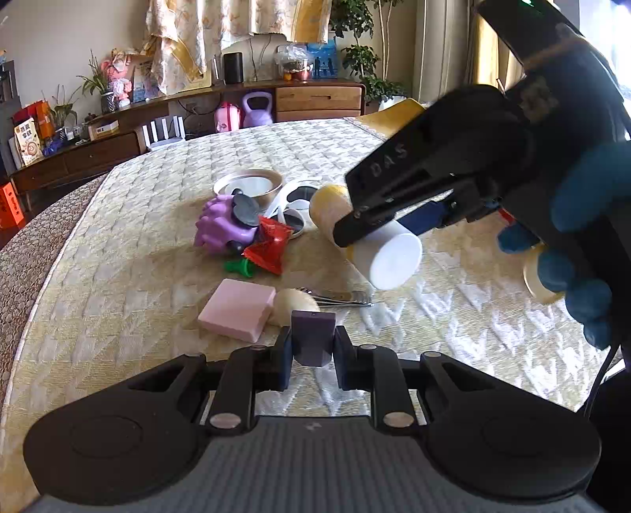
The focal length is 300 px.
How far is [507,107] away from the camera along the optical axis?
8.4 cm

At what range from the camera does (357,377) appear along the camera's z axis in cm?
9.6

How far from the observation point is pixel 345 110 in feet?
5.16

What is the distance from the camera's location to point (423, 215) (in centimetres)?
18.7

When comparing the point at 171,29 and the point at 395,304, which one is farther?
the point at 171,29

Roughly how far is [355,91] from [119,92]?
149.8 cm

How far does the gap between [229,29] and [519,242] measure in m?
1.89

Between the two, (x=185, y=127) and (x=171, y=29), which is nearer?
(x=171, y=29)

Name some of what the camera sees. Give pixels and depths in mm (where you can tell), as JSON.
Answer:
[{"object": "purple block", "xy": [313, 336], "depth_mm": 134}, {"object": "pink block", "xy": [238, 309], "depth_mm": 189}, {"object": "pale ball", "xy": [296, 304]}, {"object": "metal clipper", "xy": [342, 302], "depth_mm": 207}]

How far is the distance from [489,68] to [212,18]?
1.64 m

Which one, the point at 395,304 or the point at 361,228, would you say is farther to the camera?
the point at 395,304

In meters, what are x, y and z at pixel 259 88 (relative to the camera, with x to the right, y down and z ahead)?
(-0.303, -0.992, 1.452)

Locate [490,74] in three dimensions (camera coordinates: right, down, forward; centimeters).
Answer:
(102.6, -108.9, 122.2)

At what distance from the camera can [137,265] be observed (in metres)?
0.24

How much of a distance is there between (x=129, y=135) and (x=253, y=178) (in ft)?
5.26

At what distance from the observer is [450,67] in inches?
53.86

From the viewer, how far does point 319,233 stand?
275 mm

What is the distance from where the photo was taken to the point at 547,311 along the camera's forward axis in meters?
0.19
